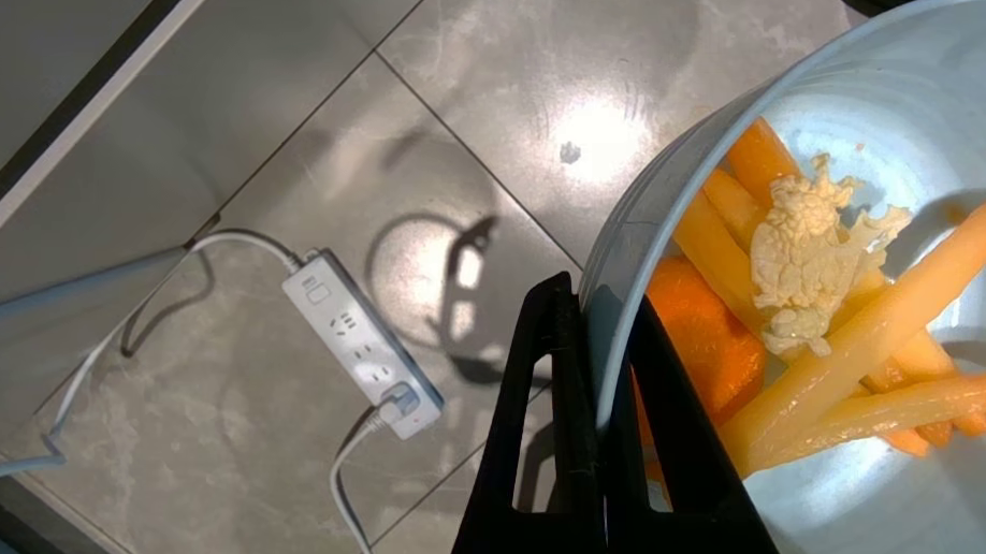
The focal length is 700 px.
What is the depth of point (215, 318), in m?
0.737
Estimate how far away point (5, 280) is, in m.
0.355
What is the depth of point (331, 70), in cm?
53.8
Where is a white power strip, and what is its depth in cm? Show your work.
Location: (360, 341)
Edges: (303, 265), (426, 427)
Size in pixels = sqrt((426 - 303)^2 + (427 - 265)^2) = 203 px
Real size: about 20.9 cm
Distance = focal length * real size / size in pixels = 700 * 20.9 / 203 = 72.1 cm
